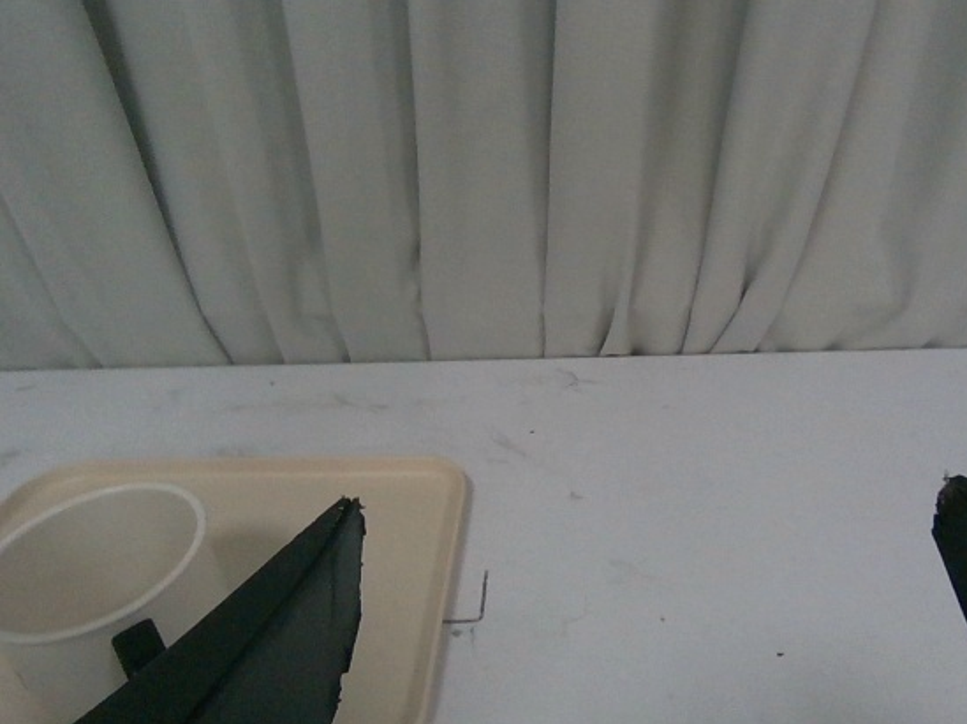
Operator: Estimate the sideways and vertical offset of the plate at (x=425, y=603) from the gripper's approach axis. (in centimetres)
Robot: Left 8.7 centimeters, down 25.5 centimeters.
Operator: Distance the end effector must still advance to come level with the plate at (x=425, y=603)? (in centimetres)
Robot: About 19.3 centimeters.
